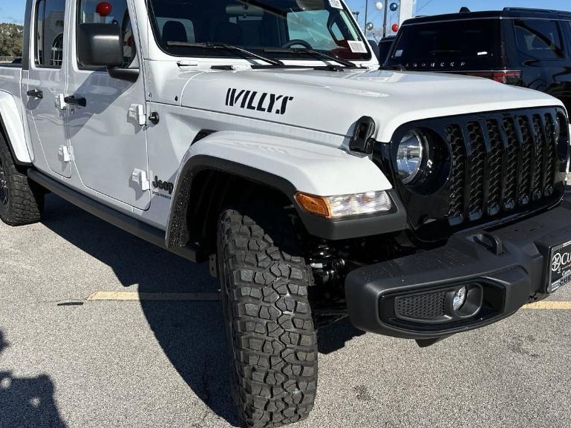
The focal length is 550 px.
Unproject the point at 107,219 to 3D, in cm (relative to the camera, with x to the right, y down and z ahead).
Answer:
(-109, 3, 342)

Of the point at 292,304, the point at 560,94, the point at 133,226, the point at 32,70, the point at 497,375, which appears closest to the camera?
the point at 292,304

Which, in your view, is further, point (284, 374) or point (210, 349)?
point (210, 349)

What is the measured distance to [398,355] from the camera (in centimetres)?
289

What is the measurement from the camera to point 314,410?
248 cm

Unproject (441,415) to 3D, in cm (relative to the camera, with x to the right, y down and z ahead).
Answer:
(68, 87, 240)

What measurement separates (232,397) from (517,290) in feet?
3.99

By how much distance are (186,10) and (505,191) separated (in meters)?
1.95

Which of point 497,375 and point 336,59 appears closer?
point 497,375

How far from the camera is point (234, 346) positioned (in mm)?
2205

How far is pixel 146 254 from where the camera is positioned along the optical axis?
4405 millimetres

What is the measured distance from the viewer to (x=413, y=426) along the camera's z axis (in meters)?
2.33

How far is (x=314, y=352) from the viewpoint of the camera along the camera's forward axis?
7.20ft

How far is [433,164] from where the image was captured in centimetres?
212

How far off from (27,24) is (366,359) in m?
3.74

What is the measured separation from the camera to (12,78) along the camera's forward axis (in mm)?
4684

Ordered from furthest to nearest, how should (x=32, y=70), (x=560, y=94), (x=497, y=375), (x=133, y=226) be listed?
(x=560, y=94) > (x=32, y=70) > (x=133, y=226) > (x=497, y=375)

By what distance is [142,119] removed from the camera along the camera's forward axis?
9.66 ft

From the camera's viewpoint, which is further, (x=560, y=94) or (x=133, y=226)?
(x=560, y=94)

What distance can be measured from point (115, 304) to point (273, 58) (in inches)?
71.8

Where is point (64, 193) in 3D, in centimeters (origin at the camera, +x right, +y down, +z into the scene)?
(-155, -15, 397)

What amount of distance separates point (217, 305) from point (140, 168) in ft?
3.31

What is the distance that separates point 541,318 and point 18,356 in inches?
115
